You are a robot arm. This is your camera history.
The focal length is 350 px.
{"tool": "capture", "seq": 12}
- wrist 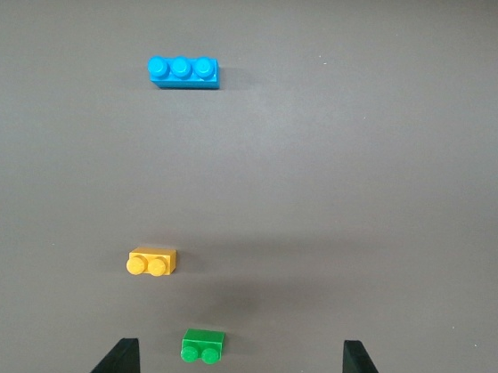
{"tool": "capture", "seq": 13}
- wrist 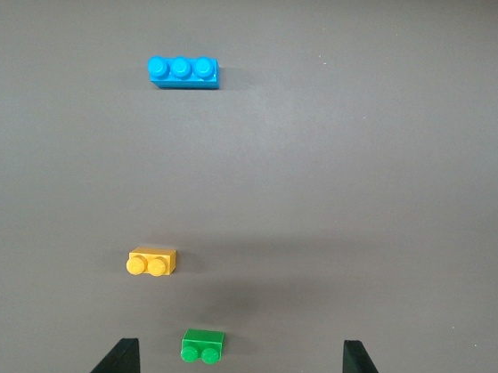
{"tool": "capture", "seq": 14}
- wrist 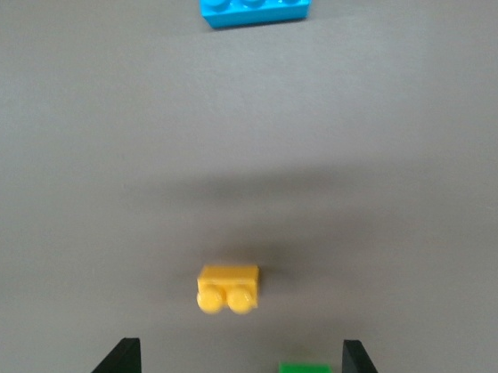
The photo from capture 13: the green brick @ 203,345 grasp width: 6.5 centimetres
